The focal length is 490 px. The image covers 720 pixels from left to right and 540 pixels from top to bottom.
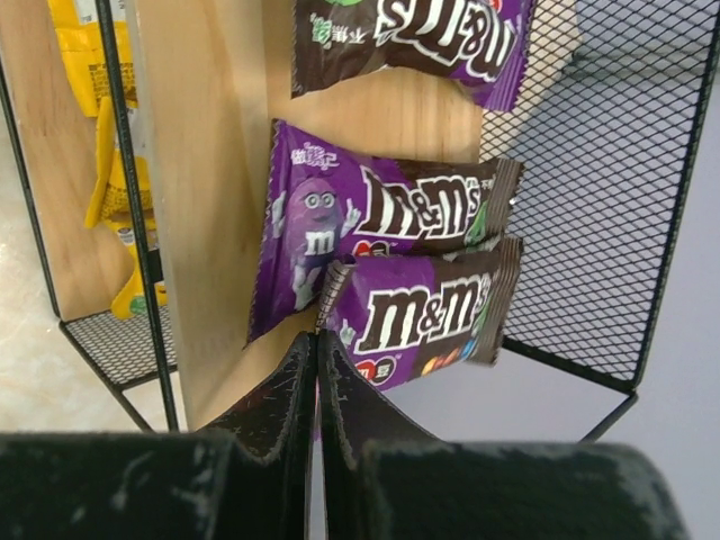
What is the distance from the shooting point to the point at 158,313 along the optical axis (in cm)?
14.4

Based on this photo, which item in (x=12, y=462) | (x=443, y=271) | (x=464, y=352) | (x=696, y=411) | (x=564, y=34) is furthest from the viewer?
(x=564, y=34)

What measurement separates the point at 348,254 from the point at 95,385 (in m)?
0.227

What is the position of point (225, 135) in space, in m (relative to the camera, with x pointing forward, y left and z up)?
(0.133, 0.037, 0.037)

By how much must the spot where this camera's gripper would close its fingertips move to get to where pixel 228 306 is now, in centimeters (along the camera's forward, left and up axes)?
(0.0, 2.8, 1.0)

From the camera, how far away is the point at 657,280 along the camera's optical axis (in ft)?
0.620

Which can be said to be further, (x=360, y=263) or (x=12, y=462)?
(x=360, y=263)

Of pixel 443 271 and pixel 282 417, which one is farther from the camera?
pixel 443 271

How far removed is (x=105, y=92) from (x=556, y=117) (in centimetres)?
55.1

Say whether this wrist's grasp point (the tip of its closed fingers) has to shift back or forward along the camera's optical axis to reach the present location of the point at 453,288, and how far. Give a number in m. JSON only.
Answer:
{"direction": "forward", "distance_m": 0.034}

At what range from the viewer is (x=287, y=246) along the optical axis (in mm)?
138

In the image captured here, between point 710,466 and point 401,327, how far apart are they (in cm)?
32.5

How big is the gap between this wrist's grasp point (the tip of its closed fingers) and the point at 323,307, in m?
0.010

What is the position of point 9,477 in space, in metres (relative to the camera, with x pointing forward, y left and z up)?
(0.030, 0.023, -0.013)

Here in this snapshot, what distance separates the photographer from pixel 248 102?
0.445ft

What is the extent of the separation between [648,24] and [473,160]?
0.541m

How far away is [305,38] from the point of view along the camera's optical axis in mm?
119

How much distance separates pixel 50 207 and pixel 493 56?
0.222 meters

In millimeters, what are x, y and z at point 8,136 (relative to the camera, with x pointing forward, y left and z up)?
(230, 175, 66)

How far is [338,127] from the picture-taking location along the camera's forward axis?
16.2 cm

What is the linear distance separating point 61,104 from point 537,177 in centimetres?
51.1

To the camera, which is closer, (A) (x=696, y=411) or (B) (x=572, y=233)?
(A) (x=696, y=411)

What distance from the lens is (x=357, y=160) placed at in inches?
6.00

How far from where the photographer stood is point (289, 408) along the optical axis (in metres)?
0.086

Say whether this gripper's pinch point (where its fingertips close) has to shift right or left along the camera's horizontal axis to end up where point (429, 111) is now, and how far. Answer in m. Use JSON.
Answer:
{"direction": "right", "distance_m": 0.040}

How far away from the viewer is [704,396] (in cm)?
38.4

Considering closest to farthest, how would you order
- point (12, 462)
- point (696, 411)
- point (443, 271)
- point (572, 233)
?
point (12, 462) → point (443, 271) → point (696, 411) → point (572, 233)
